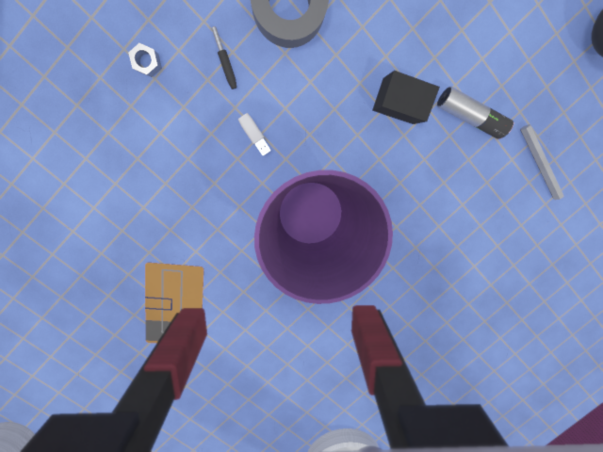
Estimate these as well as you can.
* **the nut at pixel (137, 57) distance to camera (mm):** 237
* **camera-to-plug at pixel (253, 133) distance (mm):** 253
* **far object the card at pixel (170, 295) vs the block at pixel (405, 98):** card
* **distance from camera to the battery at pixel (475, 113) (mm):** 254
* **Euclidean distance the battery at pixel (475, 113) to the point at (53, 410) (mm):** 501
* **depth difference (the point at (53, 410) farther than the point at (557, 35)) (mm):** 53
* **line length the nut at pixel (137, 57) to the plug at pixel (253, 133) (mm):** 106
